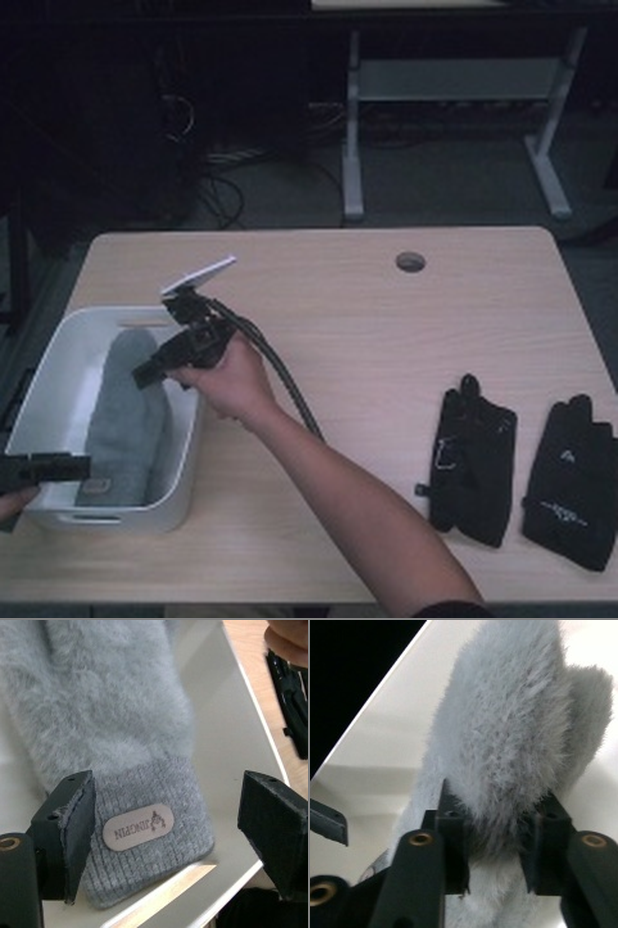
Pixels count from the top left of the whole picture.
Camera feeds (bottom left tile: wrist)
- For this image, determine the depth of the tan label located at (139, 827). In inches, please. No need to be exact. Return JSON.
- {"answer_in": 6}
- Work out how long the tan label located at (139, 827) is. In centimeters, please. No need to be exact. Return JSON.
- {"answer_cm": 4}
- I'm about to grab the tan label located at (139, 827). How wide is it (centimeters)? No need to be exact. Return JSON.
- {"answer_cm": 2}
